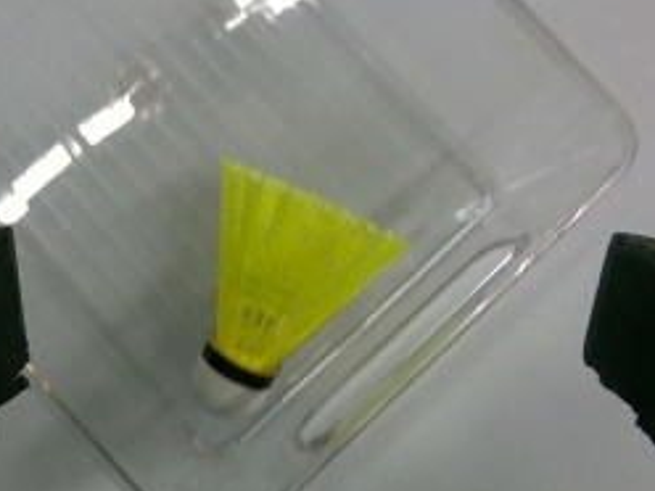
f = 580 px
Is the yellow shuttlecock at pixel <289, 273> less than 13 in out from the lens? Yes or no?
Yes
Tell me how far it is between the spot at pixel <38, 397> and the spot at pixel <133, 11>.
6.0 in
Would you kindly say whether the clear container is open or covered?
It is open
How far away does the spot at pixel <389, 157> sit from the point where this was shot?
9.0 in
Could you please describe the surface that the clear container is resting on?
It is resting on a plain, light grey surface.
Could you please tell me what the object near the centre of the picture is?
A yellow shuttlecock
